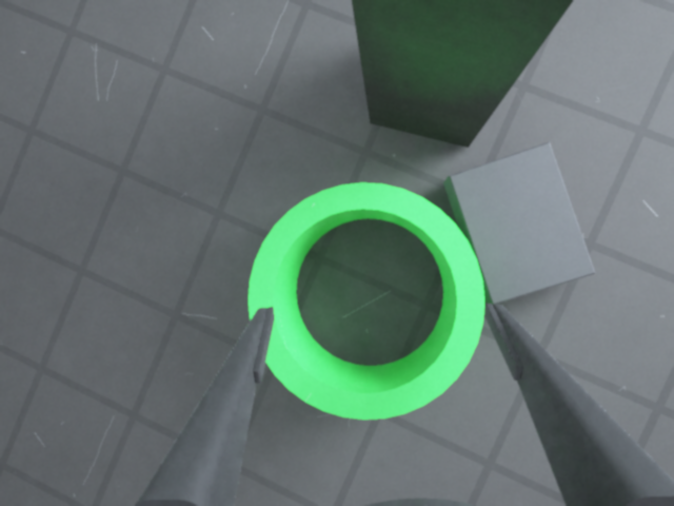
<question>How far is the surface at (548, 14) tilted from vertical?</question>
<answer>0 degrees.</answer>
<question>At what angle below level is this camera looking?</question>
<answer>83 degrees.</answer>
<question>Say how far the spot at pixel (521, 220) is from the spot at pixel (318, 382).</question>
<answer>12 cm.</answer>
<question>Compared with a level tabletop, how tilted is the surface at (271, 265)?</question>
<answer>0 degrees.</answer>
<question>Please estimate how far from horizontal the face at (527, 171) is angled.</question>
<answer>0 degrees.</answer>
